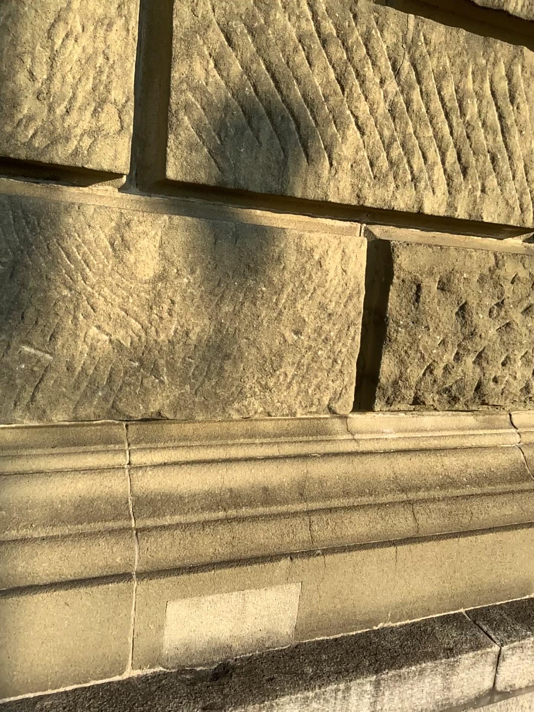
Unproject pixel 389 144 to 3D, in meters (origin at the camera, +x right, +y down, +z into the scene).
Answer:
(0.29, -0.48, 1.39)

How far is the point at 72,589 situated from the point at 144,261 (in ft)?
2.21

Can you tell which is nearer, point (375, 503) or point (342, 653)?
point (342, 653)

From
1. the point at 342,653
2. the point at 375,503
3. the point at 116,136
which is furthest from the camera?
the point at 375,503

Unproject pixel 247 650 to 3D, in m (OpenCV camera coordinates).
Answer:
(-0.04, 0.69, 1.36)

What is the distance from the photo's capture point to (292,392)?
1.41m

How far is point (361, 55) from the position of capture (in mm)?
1319

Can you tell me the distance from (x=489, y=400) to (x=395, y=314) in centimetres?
43

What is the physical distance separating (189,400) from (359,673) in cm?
73

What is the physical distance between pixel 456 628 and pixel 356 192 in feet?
3.69

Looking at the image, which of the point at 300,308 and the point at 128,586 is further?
the point at 300,308

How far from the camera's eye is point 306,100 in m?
1.28

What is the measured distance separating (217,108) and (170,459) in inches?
30.4

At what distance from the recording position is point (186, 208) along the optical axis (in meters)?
1.27

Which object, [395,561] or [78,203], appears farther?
[395,561]

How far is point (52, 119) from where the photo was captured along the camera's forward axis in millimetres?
1108

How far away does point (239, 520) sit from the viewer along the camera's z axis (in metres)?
1.34

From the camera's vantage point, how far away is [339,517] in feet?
4.67

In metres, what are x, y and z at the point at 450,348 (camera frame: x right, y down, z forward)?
(0.49, 0.00, 1.59)

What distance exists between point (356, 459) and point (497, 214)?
0.74 m

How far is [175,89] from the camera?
3.87 feet

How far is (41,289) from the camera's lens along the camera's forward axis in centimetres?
115

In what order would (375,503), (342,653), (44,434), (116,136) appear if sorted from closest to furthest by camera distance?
(116,136), (44,434), (342,653), (375,503)
